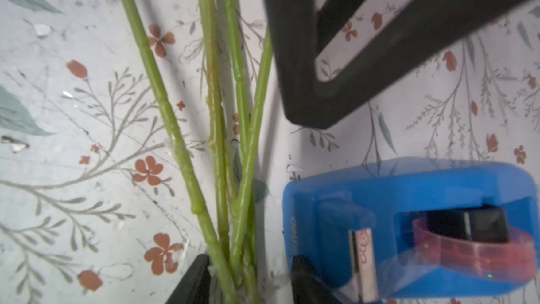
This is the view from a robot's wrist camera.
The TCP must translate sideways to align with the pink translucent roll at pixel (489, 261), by 9.4 centimeters to the right.
